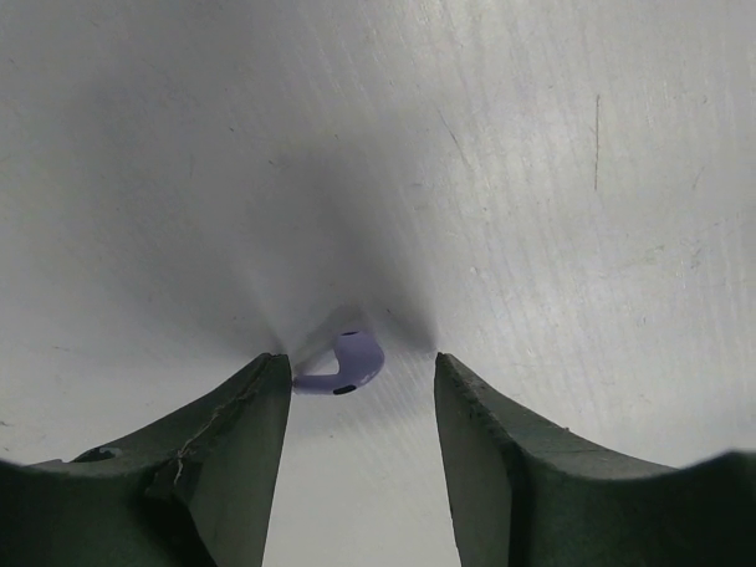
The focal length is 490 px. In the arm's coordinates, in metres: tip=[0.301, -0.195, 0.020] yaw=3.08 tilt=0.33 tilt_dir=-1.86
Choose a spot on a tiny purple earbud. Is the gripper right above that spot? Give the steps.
Tiny purple earbud: at (359, 353)
Spot straight below the gripper: (358, 362)
Offset right in the picture ≈ 0.000 m
Offset up in the picture ≈ 0.003 m
Picture right, in the arm's axes = (cos(yaw), sin(yaw)) = (cos(3.08), sin(3.08)) = (-0.998, 0.062)
Picture up, in the arm's axes = (-sin(yaw), cos(yaw)) = (-0.062, -0.998)
Move = offset right · picture right + offset up · picture up = 0.000 · (-0.998, 0.062) + 0.003 · (-0.062, -0.998) = (0.000, -0.003) m
New position = tip + move = (0.301, -0.195) + (0.000, -0.003) = (0.301, -0.198) m
Length of the move = √(0.000² + (-0.003)²) = 0.003 m
Lined up (within 0.02 m)? 0.003 < 0.02, so yes
